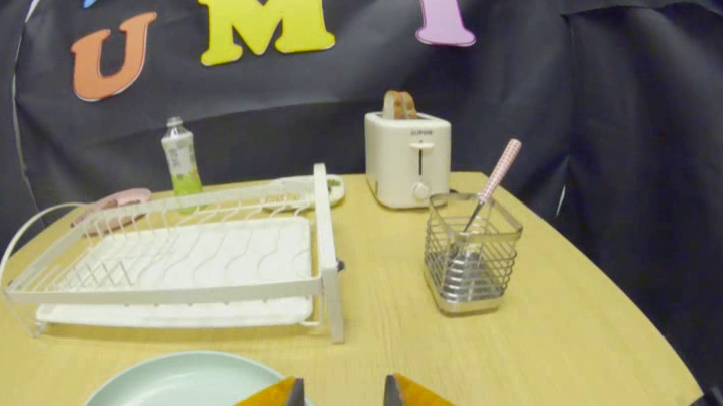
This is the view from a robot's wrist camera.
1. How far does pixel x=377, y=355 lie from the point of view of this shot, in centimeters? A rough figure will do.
Close to 24 cm.
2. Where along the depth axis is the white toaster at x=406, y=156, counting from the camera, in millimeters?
Depth: 489 mm.
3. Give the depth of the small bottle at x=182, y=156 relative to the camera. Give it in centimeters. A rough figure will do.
The camera is 52 cm from the small bottle at x=182, y=156.
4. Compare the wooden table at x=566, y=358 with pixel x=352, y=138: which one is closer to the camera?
The wooden table at x=566, y=358 is nearer.
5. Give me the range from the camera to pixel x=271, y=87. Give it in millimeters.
Depth: 733 mm.
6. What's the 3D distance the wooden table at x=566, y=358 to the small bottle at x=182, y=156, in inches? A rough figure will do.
Around 26 in, point to point.
